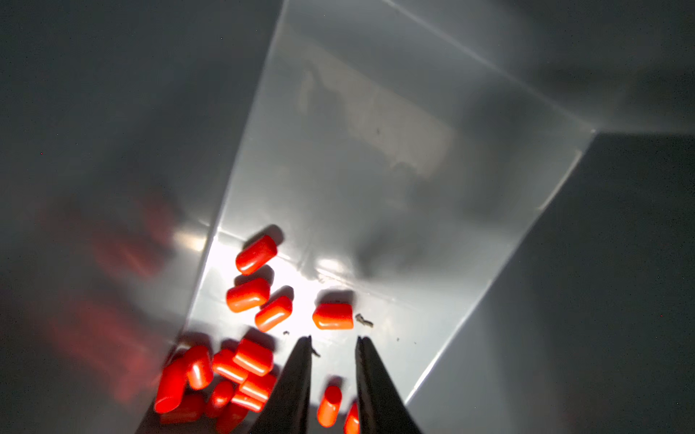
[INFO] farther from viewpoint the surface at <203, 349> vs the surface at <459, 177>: surface at <203, 349>
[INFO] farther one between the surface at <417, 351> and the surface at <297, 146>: surface at <417, 351>
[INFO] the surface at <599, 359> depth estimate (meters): 0.08
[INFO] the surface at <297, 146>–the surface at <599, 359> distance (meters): 0.12
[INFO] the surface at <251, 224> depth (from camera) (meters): 0.10
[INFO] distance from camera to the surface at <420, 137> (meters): 0.10
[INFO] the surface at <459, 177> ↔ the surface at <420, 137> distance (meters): 0.02
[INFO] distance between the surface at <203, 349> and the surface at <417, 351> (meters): 0.11
